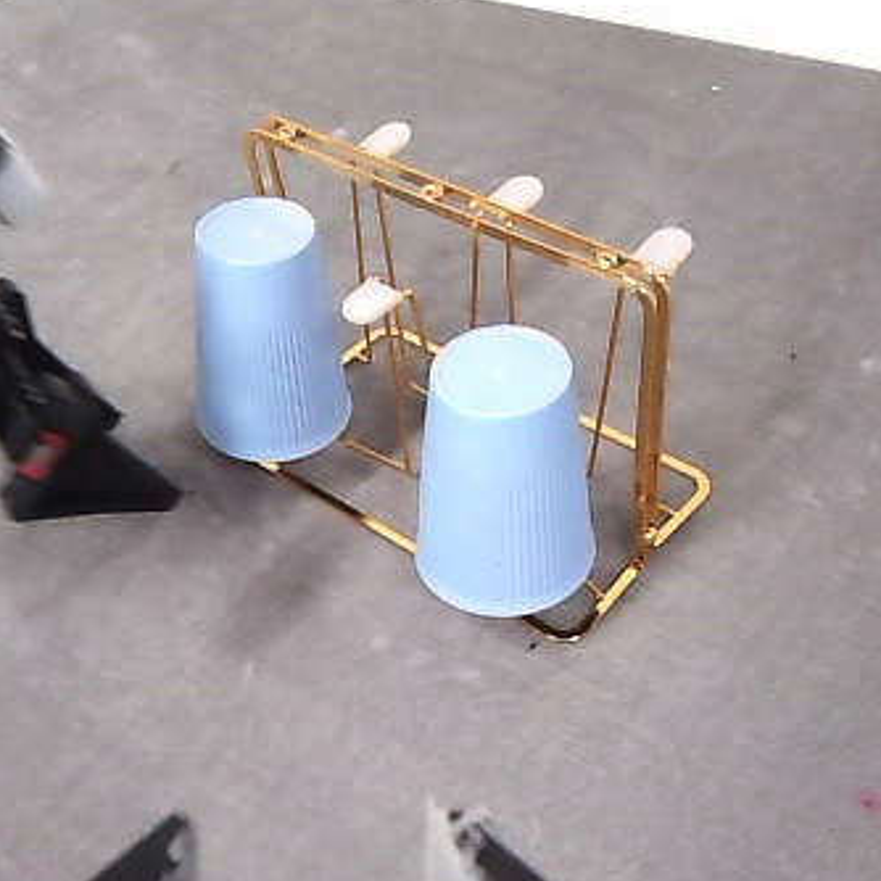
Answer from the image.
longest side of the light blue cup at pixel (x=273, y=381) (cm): 11.8
